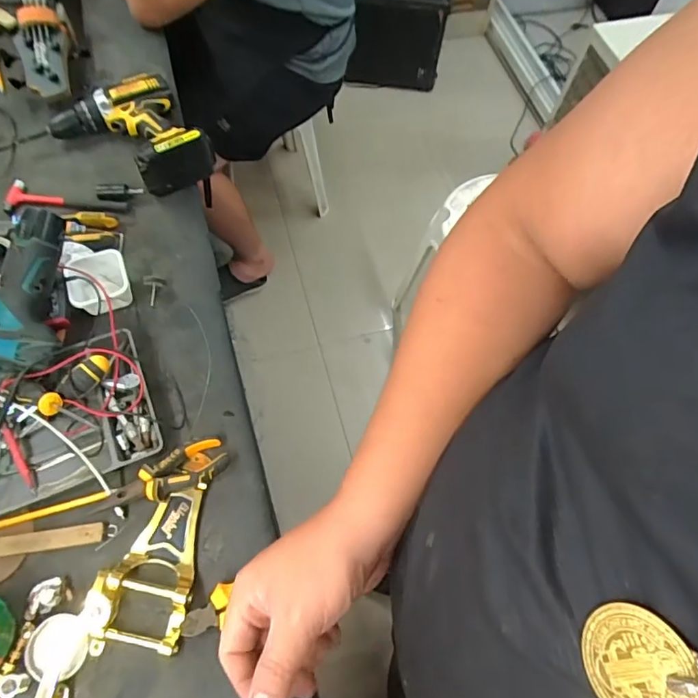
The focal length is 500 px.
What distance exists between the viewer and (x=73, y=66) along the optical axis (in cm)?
86.0

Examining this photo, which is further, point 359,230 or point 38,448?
point 359,230

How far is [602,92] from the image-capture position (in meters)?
0.287

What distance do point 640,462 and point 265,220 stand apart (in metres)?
1.526

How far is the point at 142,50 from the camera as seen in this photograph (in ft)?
2.941

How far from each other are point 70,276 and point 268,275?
3.011 feet

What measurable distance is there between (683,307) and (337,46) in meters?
1.252

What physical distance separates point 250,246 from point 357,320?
391mm

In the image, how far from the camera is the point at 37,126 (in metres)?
0.794

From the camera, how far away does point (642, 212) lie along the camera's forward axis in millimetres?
259

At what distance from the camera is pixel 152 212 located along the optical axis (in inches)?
29.99

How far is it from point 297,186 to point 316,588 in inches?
62.71

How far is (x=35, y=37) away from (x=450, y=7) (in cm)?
167.0

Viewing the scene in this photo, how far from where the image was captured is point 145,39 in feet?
3.018

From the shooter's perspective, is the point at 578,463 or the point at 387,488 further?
the point at 387,488

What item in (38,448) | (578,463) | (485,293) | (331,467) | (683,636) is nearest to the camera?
(683,636)

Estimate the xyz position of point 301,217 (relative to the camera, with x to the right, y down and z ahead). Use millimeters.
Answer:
(-159, -441, 1686)

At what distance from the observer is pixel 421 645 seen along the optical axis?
300 millimetres

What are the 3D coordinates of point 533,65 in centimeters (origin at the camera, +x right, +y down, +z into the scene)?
(82.3, -126.1, 223.1)

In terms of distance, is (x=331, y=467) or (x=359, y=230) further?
(x=359, y=230)

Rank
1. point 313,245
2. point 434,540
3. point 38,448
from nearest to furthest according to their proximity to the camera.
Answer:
1. point 434,540
2. point 38,448
3. point 313,245

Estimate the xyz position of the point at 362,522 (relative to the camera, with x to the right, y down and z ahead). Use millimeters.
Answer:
(9, 116, 338)

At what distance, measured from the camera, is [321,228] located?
5.485ft
